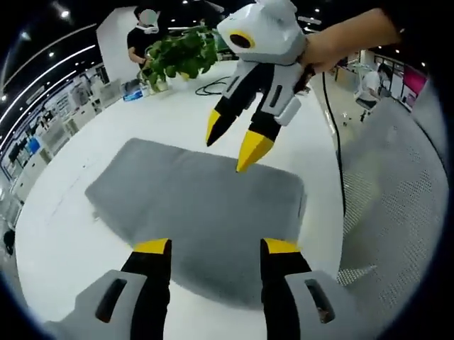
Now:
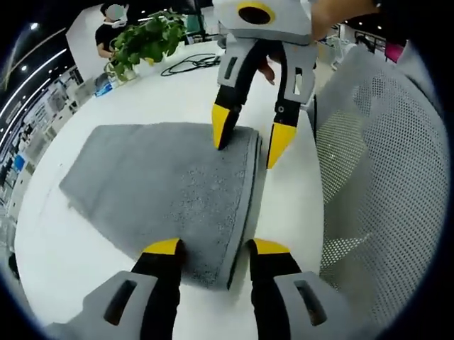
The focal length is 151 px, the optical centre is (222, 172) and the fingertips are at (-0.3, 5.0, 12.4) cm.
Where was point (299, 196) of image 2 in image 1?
[321, 225]
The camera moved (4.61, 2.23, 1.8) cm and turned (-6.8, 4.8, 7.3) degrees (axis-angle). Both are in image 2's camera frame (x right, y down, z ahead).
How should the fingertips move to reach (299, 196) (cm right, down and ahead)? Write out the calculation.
In image 1: (321, 225)
Lens distortion: too large to triangulate
Estimated depth ≈ 14.3 cm
Right of the camera ≈ 8.1 cm
Down from the camera ≈ 2.6 cm
Offset = (right, down, depth) − fingertips = (8.1, 2.6, 14.3) − (-0.3, 5.0, 12.4) = (8.4, -2.4, 1.9) cm
If I closed now, would that point be between the fingertips? no
